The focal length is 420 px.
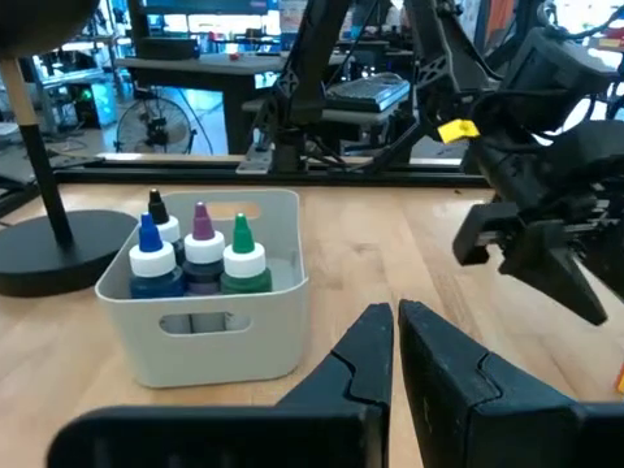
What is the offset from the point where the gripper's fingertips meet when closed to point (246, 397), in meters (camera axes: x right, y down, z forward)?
(-0.066, 0.095, 0.193)

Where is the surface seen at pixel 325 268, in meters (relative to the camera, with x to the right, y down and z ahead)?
(0.016, 0.037, 0.458)

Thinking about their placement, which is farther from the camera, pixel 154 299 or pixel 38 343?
pixel 38 343

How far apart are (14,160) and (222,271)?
383.7cm

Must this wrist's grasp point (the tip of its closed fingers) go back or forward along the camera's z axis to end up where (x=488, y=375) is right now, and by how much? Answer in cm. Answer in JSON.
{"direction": "back", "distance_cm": 4.4}

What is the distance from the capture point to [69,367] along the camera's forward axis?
333 millimetres

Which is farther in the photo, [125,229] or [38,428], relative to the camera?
[125,229]

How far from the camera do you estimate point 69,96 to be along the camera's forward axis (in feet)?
13.489

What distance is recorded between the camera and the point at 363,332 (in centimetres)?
8.4

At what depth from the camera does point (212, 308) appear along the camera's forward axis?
0.272m

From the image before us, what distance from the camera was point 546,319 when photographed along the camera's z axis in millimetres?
369

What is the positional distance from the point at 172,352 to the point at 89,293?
0.598ft

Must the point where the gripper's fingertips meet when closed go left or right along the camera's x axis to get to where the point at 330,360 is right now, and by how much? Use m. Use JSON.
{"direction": "left", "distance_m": 0.017}

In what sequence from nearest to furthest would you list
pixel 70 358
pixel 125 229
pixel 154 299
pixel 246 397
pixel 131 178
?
pixel 154 299 → pixel 246 397 → pixel 70 358 → pixel 125 229 → pixel 131 178

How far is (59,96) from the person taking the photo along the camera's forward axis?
399.4cm

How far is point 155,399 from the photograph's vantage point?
0.302 m

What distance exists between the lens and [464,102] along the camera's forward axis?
37.4 centimetres

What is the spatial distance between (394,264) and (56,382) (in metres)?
0.321

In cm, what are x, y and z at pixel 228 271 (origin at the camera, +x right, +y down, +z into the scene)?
(-5.6, 2.5, 29.2)

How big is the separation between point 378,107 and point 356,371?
90.0 centimetres

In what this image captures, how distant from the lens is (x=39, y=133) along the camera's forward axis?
1.390 feet

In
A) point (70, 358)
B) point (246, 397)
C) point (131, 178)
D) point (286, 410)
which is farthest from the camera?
point (131, 178)

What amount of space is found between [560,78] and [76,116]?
463.0cm

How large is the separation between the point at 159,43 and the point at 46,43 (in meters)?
0.880

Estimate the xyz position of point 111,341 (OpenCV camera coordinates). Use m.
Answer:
(-0.163, 0.088, 0.359)

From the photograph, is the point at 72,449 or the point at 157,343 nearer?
the point at 72,449

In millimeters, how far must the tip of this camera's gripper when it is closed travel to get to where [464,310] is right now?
310
